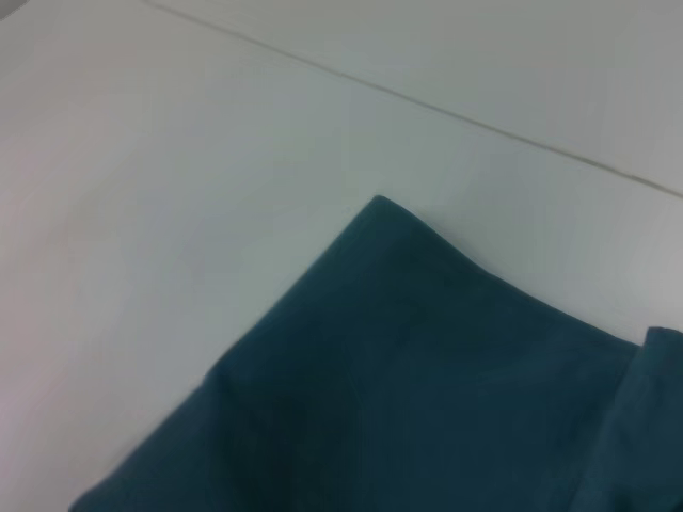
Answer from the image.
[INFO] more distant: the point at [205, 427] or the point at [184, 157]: The point at [184, 157].
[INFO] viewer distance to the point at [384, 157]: 42cm.
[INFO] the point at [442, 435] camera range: 30cm.
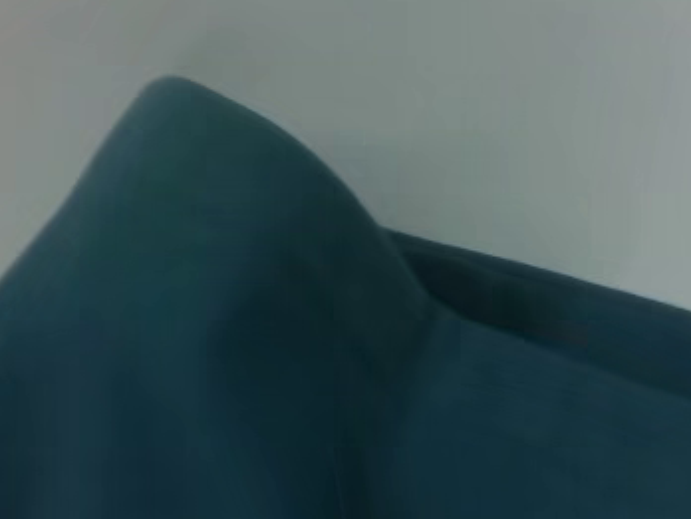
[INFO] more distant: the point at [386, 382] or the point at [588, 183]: The point at [588, 183].
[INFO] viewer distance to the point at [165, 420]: 22cm.
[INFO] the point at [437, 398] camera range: 24cm.
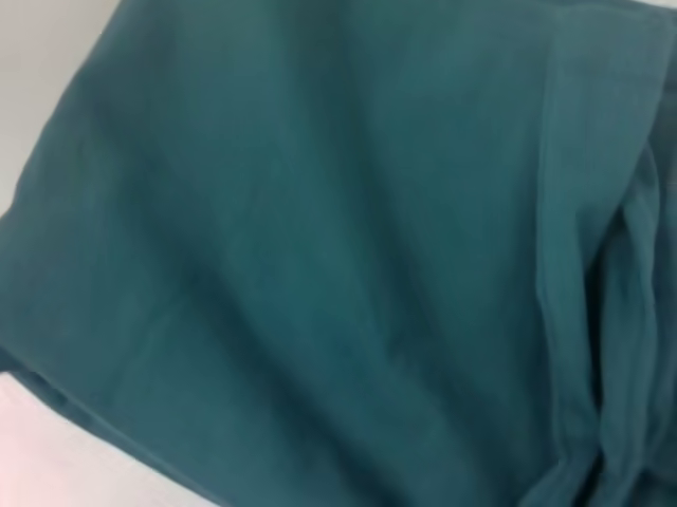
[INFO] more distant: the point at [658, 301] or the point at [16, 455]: The point at [16, 455].
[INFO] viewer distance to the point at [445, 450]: 24cm.
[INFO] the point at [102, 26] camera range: 31cm.
